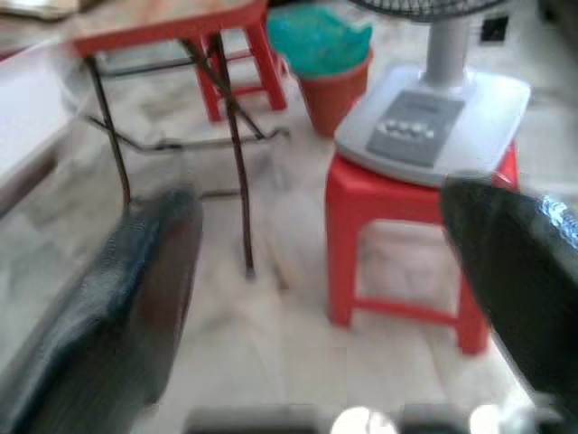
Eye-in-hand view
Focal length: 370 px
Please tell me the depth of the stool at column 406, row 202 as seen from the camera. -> 0.525 m
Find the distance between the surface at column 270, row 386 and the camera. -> 0.829 m
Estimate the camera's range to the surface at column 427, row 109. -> 0.550 m
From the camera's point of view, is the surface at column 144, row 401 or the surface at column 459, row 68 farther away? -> the surface at column 459, row 68
